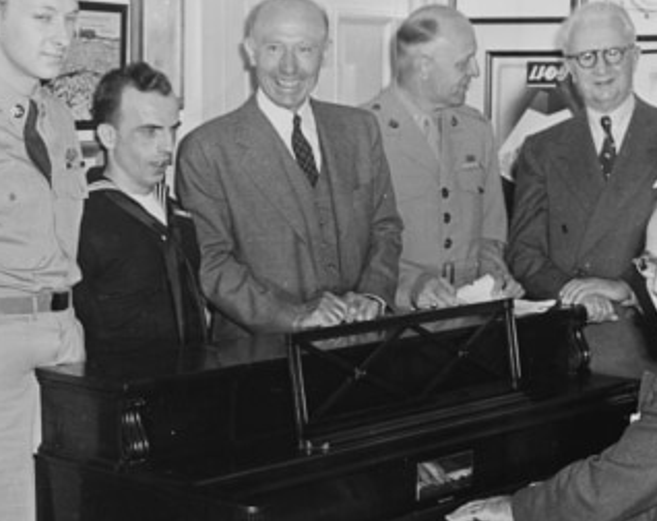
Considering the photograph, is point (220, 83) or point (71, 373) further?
point (220, 83)

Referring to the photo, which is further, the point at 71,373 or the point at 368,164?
the point at 368,164

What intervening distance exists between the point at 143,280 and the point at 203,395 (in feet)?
1.84

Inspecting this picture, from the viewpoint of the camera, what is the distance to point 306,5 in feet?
13.9

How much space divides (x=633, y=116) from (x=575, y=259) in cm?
45

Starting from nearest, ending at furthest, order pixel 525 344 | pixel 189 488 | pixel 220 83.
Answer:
pixel 189 488 → pixel 525 344 → pixel 220 83

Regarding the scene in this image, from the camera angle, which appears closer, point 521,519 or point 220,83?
point 521,519

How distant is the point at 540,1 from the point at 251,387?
2.94m

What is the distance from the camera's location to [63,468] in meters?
3.30

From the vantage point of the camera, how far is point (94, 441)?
3.24m

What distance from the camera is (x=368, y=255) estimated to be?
4.33 metres

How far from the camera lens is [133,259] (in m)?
3.73

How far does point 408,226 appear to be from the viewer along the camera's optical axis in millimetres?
4704

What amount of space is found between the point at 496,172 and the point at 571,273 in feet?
1.30

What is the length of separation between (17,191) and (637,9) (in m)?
3.00

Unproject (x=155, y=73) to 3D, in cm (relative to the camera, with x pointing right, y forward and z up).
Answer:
(-42, 388, 45)

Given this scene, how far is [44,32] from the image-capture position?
3406 millimetres

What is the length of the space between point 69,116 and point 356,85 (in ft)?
6.64

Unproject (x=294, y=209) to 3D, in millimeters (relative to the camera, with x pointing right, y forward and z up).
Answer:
(-88, 4130, 130)

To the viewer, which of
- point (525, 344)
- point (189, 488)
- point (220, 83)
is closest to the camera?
point (189, 488)

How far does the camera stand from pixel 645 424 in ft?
10.3

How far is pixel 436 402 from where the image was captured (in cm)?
363

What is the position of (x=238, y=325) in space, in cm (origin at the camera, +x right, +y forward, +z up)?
(-23, 410, -17)
